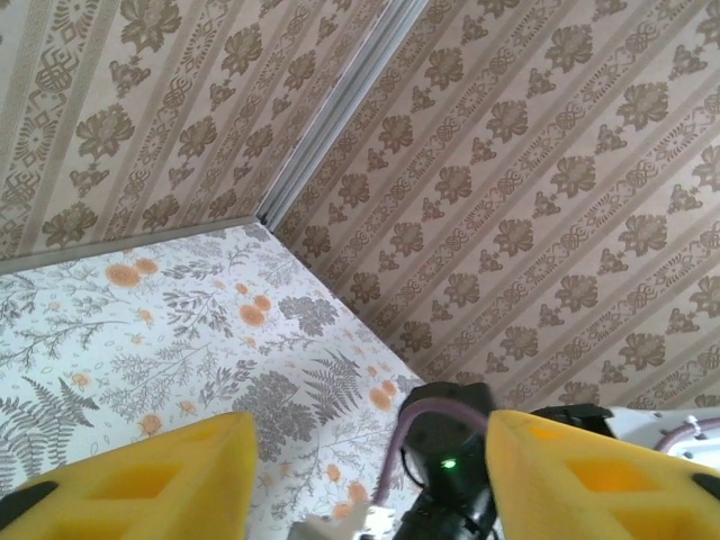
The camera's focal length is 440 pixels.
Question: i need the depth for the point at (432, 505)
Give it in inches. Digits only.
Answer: 12.3

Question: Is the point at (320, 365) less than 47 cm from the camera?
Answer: no

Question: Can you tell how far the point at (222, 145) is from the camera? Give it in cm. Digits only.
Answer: 66.1

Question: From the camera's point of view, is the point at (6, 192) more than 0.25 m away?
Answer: yes

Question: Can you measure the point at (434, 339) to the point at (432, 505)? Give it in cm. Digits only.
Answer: 55.4

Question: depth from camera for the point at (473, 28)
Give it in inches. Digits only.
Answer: 28.1

